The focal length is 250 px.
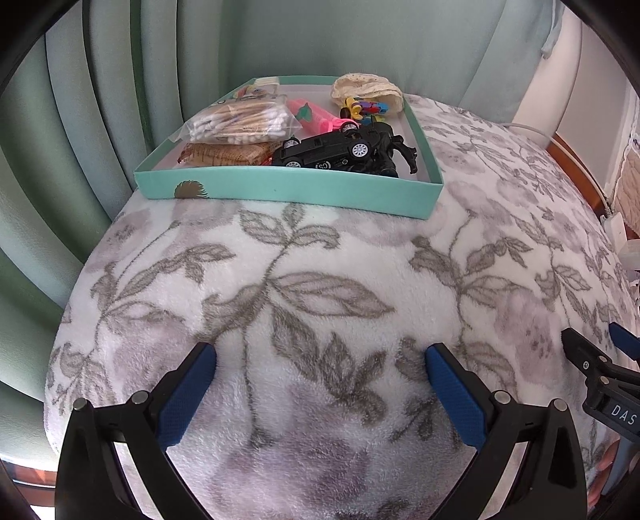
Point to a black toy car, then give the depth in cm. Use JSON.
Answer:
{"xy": [328, 154], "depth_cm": 14.3}

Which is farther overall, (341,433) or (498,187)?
(498,187)

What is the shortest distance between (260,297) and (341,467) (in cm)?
8.9

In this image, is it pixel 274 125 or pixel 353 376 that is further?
pixel 274 125

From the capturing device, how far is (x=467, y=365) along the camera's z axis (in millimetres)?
100

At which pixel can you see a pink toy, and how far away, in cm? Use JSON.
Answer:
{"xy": [316, 118], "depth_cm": 19.5}

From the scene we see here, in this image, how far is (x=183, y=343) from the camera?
0.107 metres

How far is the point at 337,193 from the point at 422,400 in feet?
0.408

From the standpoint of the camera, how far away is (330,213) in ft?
0.510

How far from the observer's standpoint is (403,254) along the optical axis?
138mm

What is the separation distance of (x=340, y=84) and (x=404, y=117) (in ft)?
0.279

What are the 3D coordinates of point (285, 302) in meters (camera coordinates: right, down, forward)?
(-0.017, 0.014, 0.121)

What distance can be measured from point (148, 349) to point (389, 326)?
126 millimetres

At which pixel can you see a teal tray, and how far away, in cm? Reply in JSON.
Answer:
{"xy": [288, 194], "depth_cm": 15.3}

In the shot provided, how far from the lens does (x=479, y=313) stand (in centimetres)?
11.6

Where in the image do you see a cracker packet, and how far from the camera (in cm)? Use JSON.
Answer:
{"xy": [224, 154], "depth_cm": 16.2}

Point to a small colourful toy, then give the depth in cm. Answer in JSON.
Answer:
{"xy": [366, 108], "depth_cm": 19.6}

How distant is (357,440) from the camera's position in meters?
0.084

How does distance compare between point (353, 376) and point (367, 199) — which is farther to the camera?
point (367, 199)

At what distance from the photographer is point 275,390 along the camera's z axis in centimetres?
9.7

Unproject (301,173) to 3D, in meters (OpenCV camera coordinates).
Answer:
(-0.010, -0.060, 0.135)

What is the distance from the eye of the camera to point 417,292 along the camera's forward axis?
0.124m
